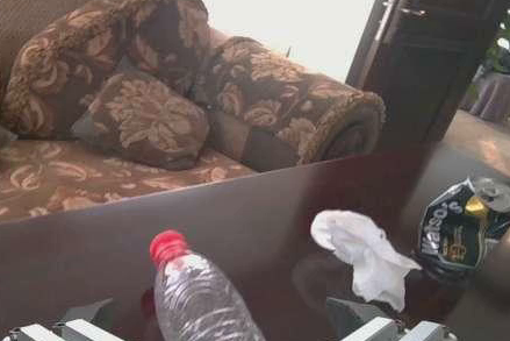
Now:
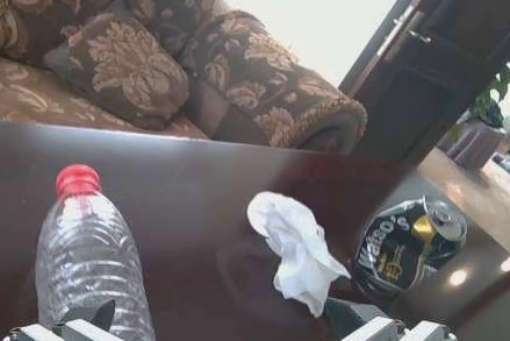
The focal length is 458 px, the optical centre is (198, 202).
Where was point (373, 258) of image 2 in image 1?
[436, 245]
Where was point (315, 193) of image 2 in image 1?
[361, 196]
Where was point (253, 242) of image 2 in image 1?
[322, 257]
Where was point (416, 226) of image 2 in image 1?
[468, 207]
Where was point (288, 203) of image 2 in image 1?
[348, 216]
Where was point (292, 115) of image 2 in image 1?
[312, 122]
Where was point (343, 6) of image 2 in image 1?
[330, 3]
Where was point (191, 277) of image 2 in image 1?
[281, 303]
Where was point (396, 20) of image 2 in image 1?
[386, 2]
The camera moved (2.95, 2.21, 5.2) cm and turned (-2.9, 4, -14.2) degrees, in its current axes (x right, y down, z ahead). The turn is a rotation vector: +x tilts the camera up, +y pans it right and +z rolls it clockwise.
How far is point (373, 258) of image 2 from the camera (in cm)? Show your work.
Same point in image 1: (436, 245)
Lens distortion: small
Corrected for the turn = (436, 245) rotated by (2.9, -4, 14.2) degrees = (382, 272)
Shift in y = 272 − 258 = 14 px
Pixels from centre = 272 − 202 = 70 px
Depth = (focal length × move down − pixels from centre × move ahead) / shift = (458 × 2.21 − 70 × 5.2) / 14 = (1012.18 − 364) / 14 = 648.18 / 14 = 46.3 cm
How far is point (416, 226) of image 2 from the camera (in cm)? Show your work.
Same point in image 1: (468, 207)
Lens distortion: small
Corrected for the turn = (468, 207) rotated by (2.9, -4, 14.2) degrees = (420, 244)
Shift in y = 244 − 226 = 18 px
Pixels from centre = 244 − 202 = 42 px
Depth = (focal length × move down − pixels from centre × move ahead) / shift = (458 × 2.21 − 42 × 5.2) / 18 = (1012.18 − 218.4) / 18 = 793.78 / 18 = 44.1 cm
